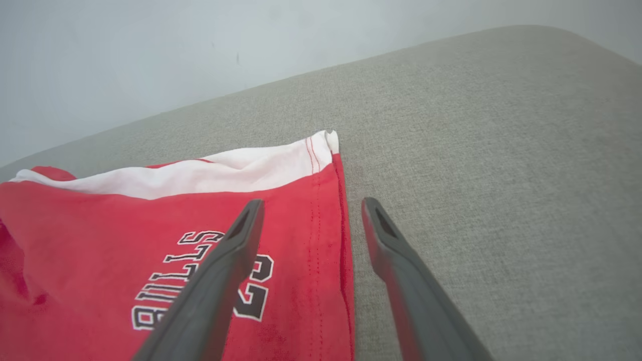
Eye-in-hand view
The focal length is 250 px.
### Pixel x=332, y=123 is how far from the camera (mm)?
230 mm

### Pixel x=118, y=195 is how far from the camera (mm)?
205 mm

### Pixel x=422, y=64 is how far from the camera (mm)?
267 mm

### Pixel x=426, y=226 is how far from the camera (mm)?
145 mm

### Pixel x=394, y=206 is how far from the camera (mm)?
157 mm

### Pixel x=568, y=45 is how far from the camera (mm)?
243 mm

